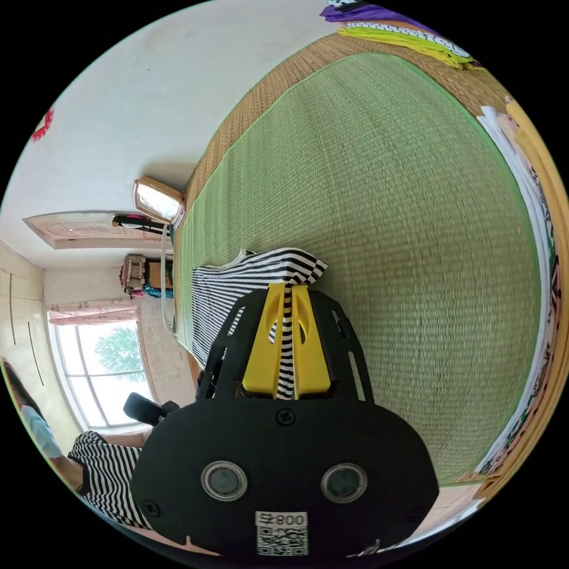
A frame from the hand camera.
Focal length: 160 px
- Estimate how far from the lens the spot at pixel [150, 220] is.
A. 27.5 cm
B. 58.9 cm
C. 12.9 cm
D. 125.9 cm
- D
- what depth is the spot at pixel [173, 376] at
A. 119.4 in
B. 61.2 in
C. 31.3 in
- A
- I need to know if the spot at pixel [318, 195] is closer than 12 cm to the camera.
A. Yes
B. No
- B
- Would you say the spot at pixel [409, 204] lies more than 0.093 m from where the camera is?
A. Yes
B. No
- A
